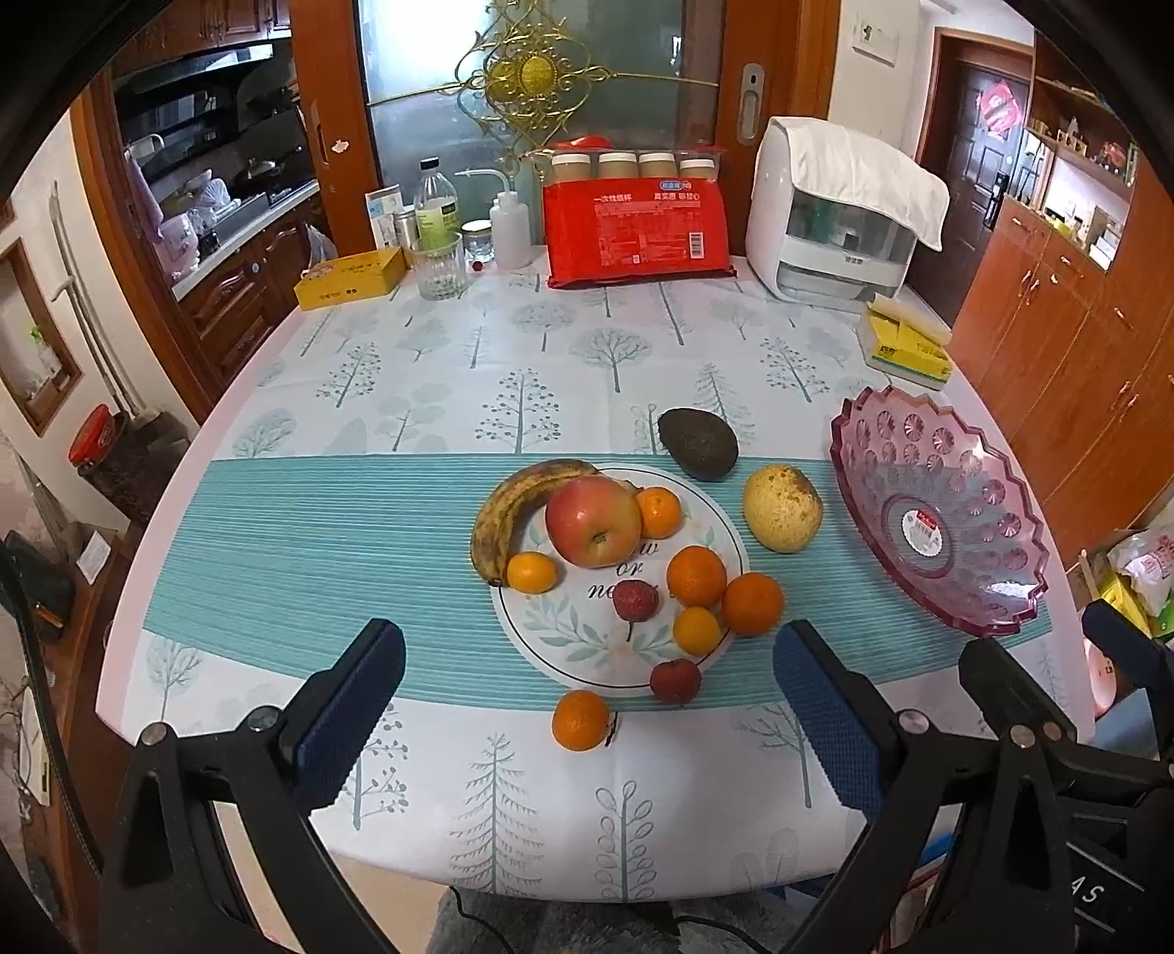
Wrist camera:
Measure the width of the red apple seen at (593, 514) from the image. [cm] 6.7 centimeters
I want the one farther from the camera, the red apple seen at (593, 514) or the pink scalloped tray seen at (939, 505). the pink scalloped tray
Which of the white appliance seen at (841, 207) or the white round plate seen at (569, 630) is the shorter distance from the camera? the white round plate
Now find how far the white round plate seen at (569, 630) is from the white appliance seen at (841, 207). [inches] 25.9 inches
